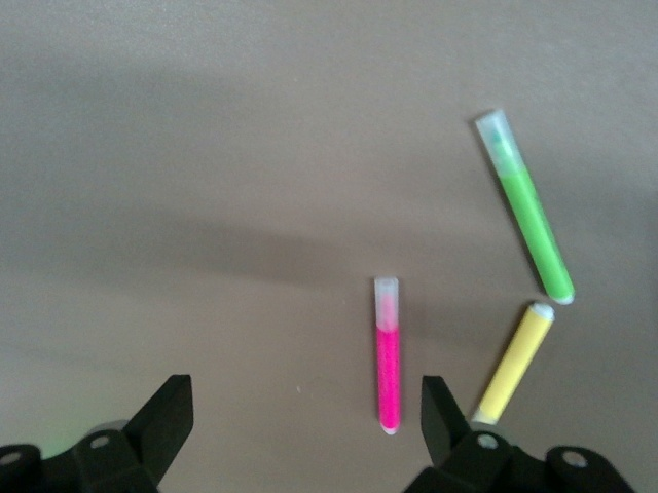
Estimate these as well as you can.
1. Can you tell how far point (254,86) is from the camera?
231 mm
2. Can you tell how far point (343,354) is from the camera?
300 mm
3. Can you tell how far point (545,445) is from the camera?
317 mm
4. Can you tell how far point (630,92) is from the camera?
214 mm
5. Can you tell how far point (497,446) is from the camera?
102 mm
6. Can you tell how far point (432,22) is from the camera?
210 mm
